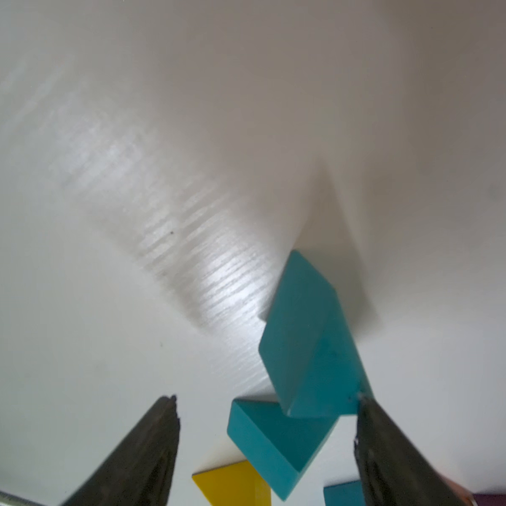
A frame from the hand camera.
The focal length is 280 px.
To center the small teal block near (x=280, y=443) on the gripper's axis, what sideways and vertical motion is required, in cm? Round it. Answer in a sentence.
Depth aside, aligning with the small teal block near (x=280, y=443) needs a move of 1 centimeter to the right and 4 centimeters down.
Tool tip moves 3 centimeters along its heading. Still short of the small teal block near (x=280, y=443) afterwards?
nope
